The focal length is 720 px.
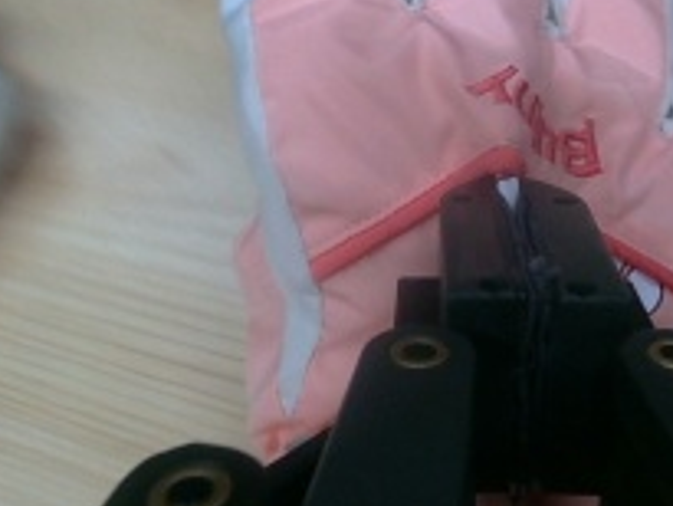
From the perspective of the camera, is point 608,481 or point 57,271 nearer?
point 608,481

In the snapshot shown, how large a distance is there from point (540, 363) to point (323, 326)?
0.038 m

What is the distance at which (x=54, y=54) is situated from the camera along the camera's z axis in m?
0.214

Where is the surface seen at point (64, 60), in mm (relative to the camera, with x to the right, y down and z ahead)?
(-76, -55, 212)

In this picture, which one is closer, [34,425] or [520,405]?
[520,405]

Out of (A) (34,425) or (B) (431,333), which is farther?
(A) (34,425)

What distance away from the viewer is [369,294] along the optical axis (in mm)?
107

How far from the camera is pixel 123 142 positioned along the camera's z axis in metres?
0.196

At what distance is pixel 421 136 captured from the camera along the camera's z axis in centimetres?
11.3

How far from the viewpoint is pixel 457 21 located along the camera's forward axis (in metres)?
0.119

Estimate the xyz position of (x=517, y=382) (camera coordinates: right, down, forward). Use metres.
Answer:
(0.020, 0.015, 0.079)

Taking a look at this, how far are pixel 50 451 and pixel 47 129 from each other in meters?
0.086

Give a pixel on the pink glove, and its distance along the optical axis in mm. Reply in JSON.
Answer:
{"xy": [480, 77], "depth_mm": 115}

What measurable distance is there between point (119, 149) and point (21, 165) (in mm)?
26

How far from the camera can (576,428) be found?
0.254 feet

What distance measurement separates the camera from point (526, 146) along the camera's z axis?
0.113 m

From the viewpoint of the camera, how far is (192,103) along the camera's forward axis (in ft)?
0.650

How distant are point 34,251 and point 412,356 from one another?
0.460 ft
